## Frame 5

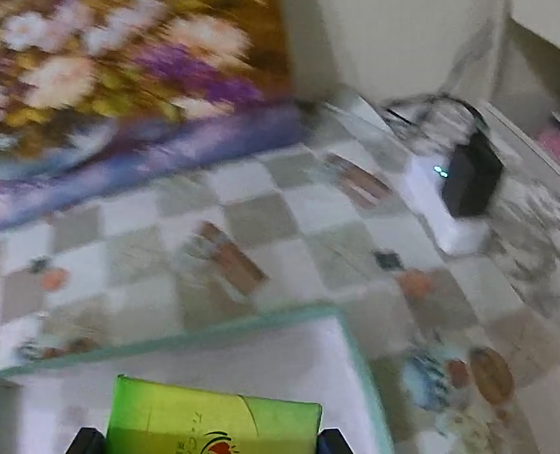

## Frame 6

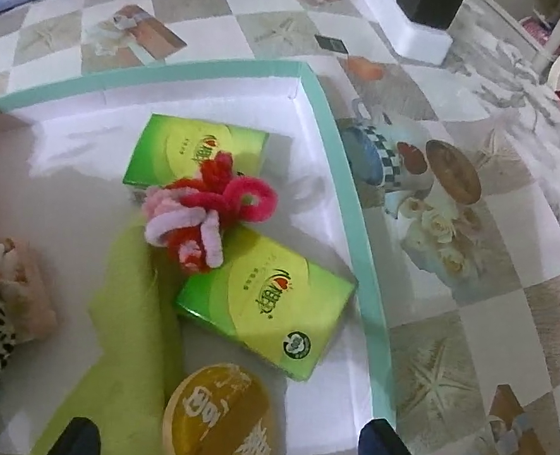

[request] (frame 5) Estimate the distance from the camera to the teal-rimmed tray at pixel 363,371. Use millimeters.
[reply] The depth is 273 millimeters.
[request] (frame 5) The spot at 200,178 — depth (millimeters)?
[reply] Roughly 459 millimeters from the viewpoint.
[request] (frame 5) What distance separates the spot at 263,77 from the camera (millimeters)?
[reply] 444 millimeters, roughly.
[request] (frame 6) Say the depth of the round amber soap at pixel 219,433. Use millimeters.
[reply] Close to 125 millimeters.
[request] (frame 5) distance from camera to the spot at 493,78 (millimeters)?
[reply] Somewhere near 593 millimeters.
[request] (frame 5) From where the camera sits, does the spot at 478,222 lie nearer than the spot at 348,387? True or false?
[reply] False.
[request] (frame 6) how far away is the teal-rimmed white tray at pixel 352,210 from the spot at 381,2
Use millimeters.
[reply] It comes to 269 millimeters.
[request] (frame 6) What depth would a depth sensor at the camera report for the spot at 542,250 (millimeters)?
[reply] The depth is 233 millimeters.
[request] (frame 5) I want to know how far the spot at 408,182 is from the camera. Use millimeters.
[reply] I'd estimate 449 millimeters.
